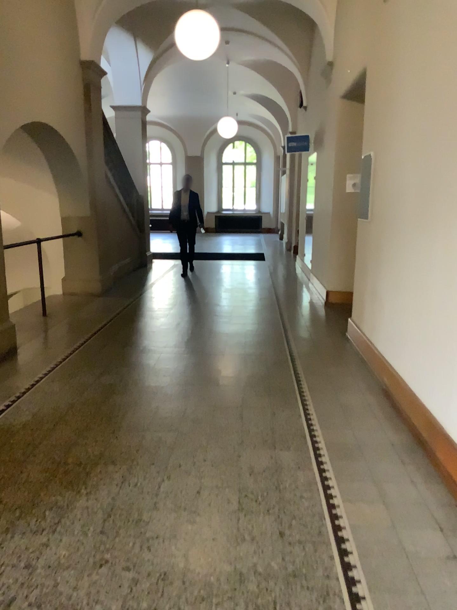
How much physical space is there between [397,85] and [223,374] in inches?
103

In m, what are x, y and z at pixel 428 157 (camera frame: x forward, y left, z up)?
(3.05, -1.21, 0.85)

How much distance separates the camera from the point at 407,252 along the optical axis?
3.45m

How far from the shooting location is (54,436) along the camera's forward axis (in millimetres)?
3131

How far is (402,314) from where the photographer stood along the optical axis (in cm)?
354

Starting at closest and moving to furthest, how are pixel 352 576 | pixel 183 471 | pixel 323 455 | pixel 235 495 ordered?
pixel 352 576
pixel 235 495
pixel 183 471
pixel 323 455

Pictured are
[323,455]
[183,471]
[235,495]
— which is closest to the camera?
[235,495]

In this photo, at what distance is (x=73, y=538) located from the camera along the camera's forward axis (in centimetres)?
218

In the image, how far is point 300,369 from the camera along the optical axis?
441 centimetres

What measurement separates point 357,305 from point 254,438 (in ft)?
7.52

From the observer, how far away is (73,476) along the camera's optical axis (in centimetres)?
266

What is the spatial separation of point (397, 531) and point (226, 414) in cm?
145

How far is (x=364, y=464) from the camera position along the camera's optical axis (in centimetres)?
281

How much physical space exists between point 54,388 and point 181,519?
6.54 ft

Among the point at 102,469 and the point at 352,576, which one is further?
the point at 102,469

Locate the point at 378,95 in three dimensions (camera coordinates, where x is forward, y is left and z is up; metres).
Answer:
(4.37, -1.31, 1.76)

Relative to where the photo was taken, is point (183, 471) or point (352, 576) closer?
point (352, 576)

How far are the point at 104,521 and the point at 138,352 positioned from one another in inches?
102

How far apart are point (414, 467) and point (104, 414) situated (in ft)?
6.51

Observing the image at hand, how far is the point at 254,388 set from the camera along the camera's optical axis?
13.0ft

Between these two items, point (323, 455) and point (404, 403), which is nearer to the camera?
point (323, 455)

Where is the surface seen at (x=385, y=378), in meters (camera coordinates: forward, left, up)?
(3.85, -1.21, -0.61)

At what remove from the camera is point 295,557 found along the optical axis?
6.78 feet
